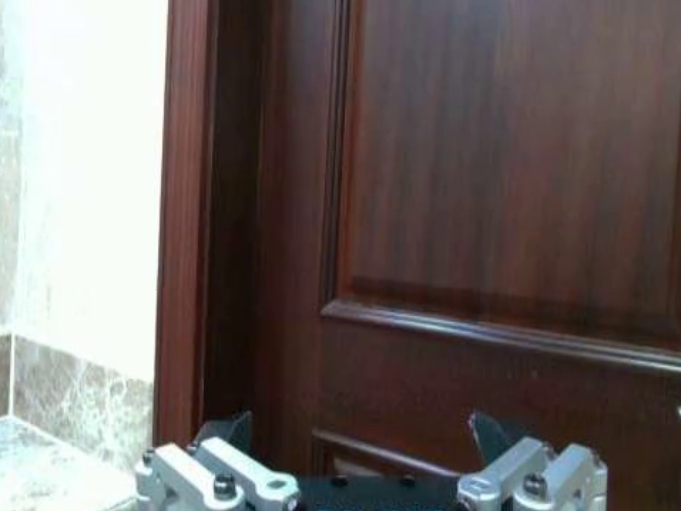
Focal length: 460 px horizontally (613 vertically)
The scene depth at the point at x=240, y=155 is 26.3 inches.
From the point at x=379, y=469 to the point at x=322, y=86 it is 15.9 inches.
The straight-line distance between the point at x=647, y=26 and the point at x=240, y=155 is 19.8 inches.
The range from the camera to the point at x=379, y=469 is 24.0 inches.
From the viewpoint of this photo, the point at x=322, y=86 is 26.0 inches away.
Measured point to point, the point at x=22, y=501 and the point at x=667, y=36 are 33.7 inches apart.
